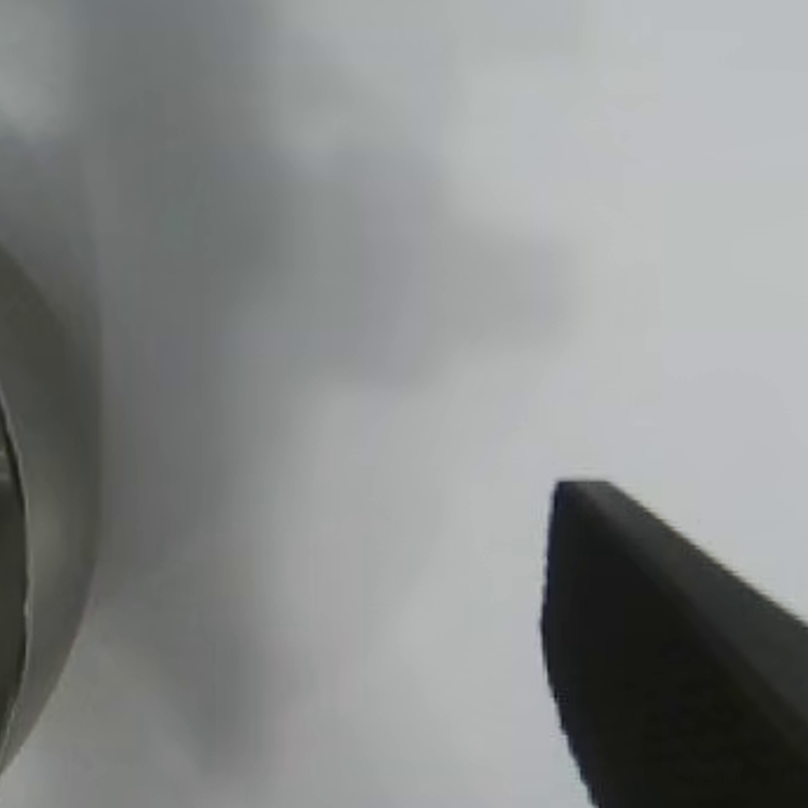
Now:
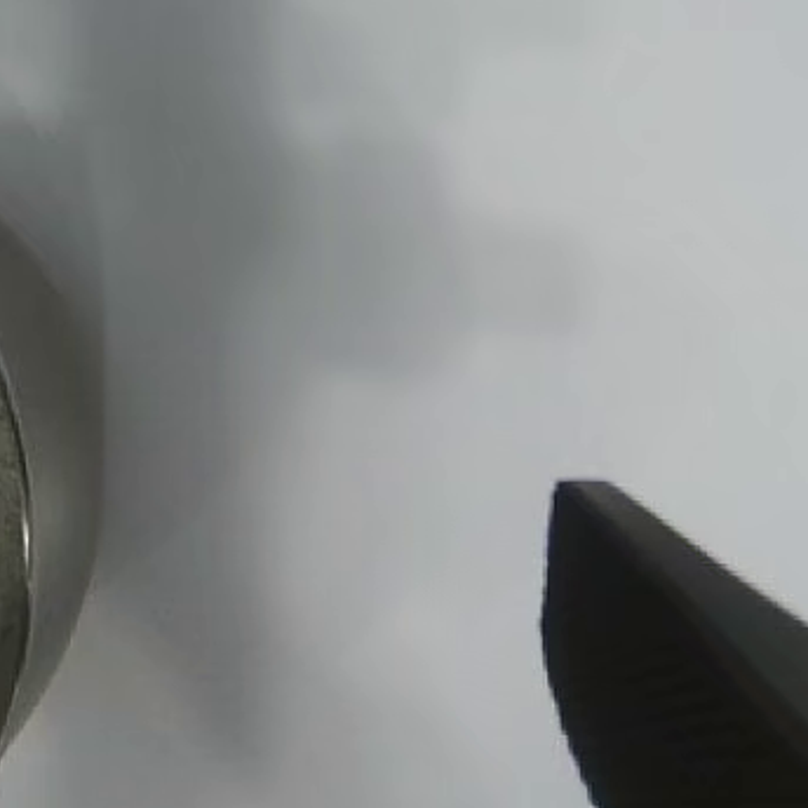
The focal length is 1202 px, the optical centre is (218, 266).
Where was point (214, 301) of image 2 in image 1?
[210, 316]
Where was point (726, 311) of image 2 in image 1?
[723, 318]
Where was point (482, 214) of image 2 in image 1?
[476, 225]
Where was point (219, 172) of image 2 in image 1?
[213, 186]
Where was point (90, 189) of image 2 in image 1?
[85, 205]
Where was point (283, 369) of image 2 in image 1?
[279, 383]
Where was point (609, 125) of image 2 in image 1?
[602, 134]
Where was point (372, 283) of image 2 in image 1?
[367, 295]
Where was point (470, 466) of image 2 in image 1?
[468, 478]
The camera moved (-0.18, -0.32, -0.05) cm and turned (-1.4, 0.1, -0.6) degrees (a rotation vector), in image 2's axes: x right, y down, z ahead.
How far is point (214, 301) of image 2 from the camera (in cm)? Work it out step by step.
Match in image 1: (210, 316)
Lens distortion: small
Without the rotation = (210, 316) rotated by (1.4, -0.1, 0.6) degrees = (208, 287)
Disparity in y = 287 - 301 = -14 px
Pixels from centre = 287 - 266 = 21 px
Depth = (focal length * move down - pixels from centre * move ahead) / disparity = (1202 * (-0.32) - 21 * (-0.05)) / (-14) = (-384.64 - (-1.05)) / (-14) = -383.59 / (-14) = 27.4 cm
